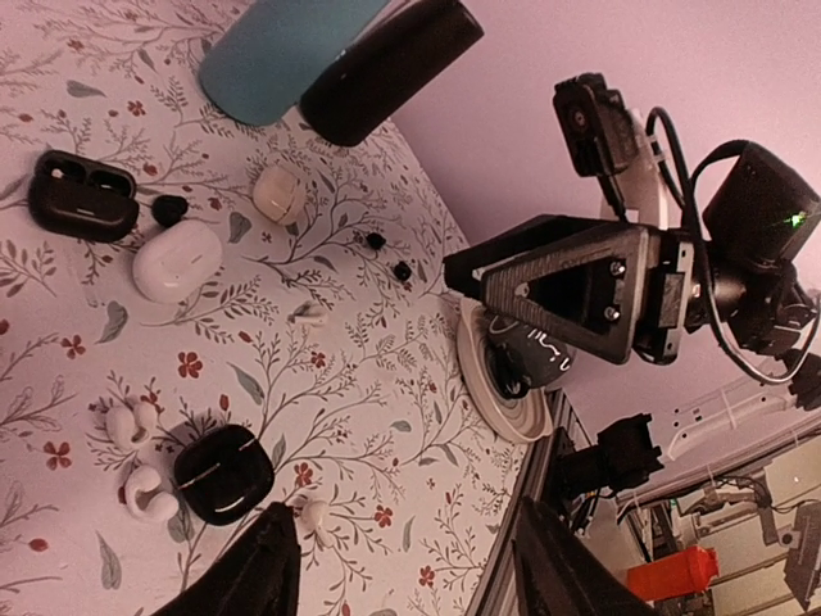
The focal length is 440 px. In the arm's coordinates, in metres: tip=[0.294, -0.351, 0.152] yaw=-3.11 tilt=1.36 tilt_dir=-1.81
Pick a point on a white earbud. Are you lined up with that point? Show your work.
White earbud: pixel (149, 503)
Going straight down, the gripper lands at: (166, 555)
Gap right in the picture ≈ -0.016 m
Gap up in the picture ≈ 0.021 m
Picture right, in the arm's axes = (cos(yaw), sin(yaw)) = (cos(-3.11), sin(-3.11)) = (-1.000, -0.032)
Picture up, in the arm's axes = (-sin(yaw), cos(yaw)) = (0.032, -1.000)
Move = gap right * picture right + gap up * picture up = -0.016 * (-1.000, -0.032) + 0.021 * (0.032, -1.000) = (0.017, -0.020) m
Target = tip + move = (0.294, -0.351) + (0.017, -0.020) = (0.311, -0.371) m
Distance to move = sqrt(0.017^2 + (-0.020)^2) = 0.026 m
Lined up (within 0.02 m)? 0.026 >= 0.02, so no
